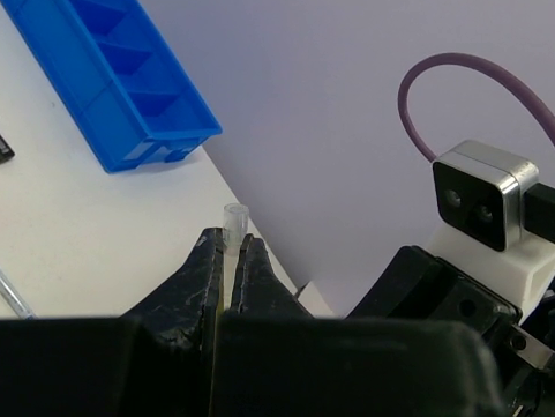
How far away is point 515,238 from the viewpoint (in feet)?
0.684

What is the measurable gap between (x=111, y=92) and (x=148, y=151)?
85 millimetres

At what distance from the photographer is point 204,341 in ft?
0.242

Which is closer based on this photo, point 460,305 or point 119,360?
point 119,360

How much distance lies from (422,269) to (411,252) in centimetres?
1.2

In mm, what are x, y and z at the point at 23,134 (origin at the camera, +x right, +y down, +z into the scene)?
(-276, -80, 472)

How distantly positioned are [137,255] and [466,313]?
0.403 meters

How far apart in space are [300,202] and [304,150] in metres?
0.093

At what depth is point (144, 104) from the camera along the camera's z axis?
2.138 feet

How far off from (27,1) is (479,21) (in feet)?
2.054

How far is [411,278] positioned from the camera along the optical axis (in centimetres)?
21.6

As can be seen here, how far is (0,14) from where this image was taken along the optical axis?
54.5 centimetres

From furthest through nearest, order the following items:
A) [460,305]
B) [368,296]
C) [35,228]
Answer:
1. [35,228]
2. [368,296]
3. [460,305]

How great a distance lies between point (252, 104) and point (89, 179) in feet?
1.204

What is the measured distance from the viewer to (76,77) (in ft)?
1.761

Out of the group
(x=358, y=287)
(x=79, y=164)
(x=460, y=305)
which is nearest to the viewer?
(x=460, y=305)

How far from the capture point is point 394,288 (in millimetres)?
218

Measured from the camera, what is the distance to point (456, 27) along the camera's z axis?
68.2cm

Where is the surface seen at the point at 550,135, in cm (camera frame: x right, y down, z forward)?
(13.0, -3.5, 22.0)

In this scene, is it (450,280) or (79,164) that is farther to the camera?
(79,164)

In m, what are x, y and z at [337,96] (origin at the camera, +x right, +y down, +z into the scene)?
(0.099, -0.187, 0.757)

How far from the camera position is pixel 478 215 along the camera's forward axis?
0.690 feet

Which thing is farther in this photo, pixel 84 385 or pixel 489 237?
pixel 489 237
